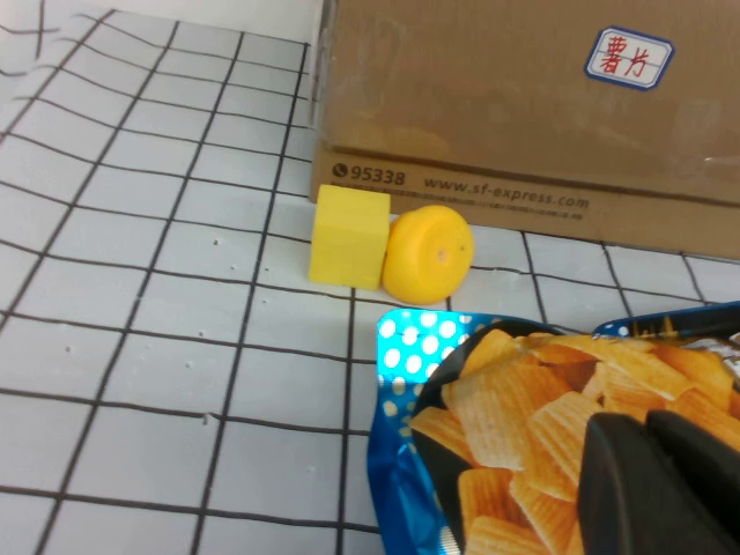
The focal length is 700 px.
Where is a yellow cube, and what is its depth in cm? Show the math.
Location: (353, 219)
Opposite edges: (343, 284), (357, 189)
Span in pixels = √((357 − 343)² + (284 − 189)²) = 96 px
Real span ≈ 4.9 cm
Depth = focal length × real span ÷ span in pixels = 700 × 4.9 ÷ 96 = 35.7 cm
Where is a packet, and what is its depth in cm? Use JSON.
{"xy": [489, 398], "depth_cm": 24.3}
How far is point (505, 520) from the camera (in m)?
0.207
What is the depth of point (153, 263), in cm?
34.2
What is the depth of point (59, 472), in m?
0.252
